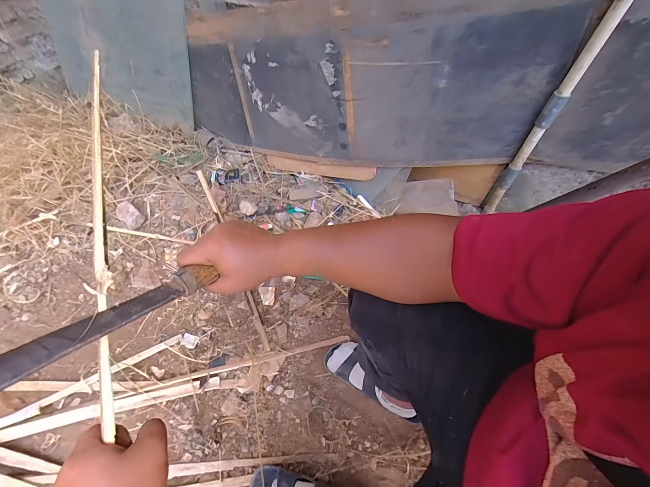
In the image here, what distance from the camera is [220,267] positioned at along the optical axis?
0.34 m

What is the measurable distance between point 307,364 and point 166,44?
123.9 centimetres

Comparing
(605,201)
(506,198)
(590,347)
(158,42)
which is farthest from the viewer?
(158,42)

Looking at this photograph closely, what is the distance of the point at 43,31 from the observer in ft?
4.29

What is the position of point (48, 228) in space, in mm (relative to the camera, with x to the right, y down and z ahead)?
(-945, -53, 985)

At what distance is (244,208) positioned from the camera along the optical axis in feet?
3.36

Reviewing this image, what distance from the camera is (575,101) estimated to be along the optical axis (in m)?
0.73

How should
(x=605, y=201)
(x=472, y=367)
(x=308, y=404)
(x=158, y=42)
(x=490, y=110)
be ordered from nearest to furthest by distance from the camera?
(x=605, y=201) < (x=472, y=367) < (x=308, y=404) < (x=490, y=110) < (x=158, y=42)

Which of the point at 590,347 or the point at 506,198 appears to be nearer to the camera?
the point at 590,347

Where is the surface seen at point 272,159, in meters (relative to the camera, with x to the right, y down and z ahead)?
(-0.204, -0.327, 1.120)

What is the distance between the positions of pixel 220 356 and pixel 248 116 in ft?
2.71

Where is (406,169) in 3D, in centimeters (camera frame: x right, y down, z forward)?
(26.3, -23.8, 93.3)

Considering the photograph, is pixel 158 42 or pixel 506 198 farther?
pixel 158 42

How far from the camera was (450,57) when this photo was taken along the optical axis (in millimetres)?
699

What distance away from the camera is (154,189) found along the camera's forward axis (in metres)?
1.09

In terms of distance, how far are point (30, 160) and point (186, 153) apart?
51.2 cm

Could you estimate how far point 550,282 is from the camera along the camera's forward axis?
259mm

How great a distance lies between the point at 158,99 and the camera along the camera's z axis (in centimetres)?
121.3

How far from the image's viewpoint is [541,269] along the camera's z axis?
265 mm

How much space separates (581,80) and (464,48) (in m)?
0.29

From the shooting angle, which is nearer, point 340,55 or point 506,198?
point 340,55

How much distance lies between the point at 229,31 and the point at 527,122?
0.91 meters

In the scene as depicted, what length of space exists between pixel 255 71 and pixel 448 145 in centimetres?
65.2
